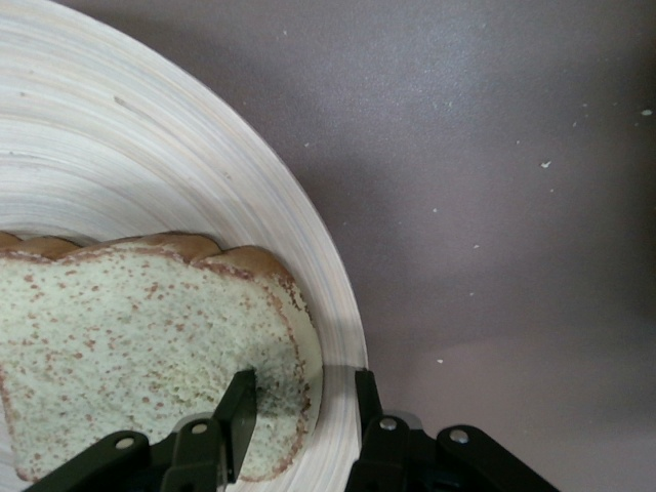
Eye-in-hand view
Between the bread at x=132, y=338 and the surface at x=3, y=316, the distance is 5.5 centimetres.
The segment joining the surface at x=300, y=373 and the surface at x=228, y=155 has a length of 8.6 centimetres.
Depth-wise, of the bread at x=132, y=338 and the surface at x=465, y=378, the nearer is the bread at x=132, y=338.
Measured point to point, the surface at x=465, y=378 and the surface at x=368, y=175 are 12.0 centimetres apart.
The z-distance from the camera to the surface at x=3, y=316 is 16.1 centimetres.
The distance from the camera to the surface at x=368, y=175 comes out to 18.3 centimetres.
